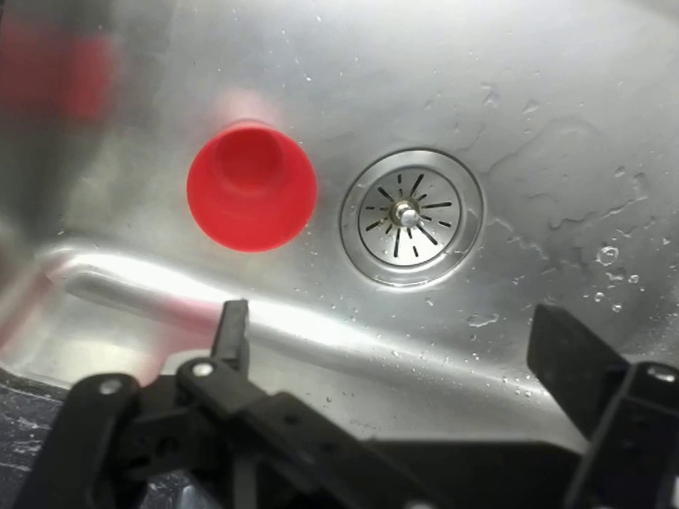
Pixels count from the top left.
Input: If the red cup is towed to the left on screen, is it being pulled toward the drain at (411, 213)?
Output: no
Input: If a scanner read the photo column by column starting from the left, which would it reach first: the red cup or the drain?
Output: the red cup
